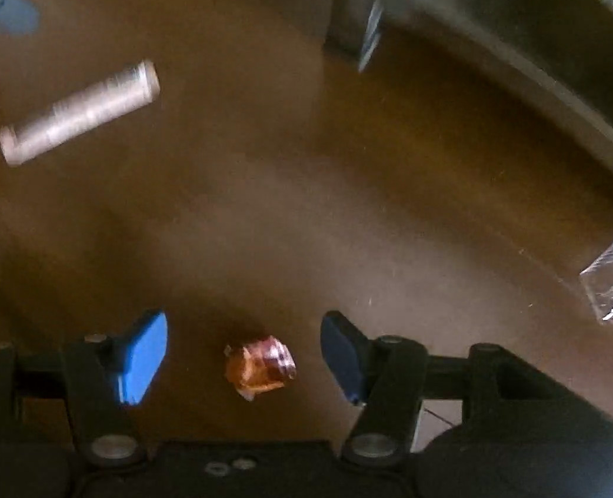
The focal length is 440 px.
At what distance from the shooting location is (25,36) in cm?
31.7

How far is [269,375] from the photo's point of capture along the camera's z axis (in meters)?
0.27

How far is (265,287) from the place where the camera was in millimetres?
304

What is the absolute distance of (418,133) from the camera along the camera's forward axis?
32.0 centimetres

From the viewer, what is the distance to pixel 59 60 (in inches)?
12.42

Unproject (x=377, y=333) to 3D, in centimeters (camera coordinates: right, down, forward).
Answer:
(5.1, 6.0, 30.4)

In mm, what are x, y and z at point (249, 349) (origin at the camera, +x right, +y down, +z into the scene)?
(-35, 63, 266)

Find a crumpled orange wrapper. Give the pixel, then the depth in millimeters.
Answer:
[261,365], 269 millimeters

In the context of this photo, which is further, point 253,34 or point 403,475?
point 253,34

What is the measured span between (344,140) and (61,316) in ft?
0.84

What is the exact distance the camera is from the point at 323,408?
29.7 cm

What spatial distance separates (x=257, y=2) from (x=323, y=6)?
5.7 centimetres

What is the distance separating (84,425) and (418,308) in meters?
0.27

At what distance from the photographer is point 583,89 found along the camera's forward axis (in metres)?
0.21

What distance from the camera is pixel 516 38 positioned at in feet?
0.71

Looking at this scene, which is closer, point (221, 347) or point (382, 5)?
point (382, 5)

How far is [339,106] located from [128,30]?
0.20 meters
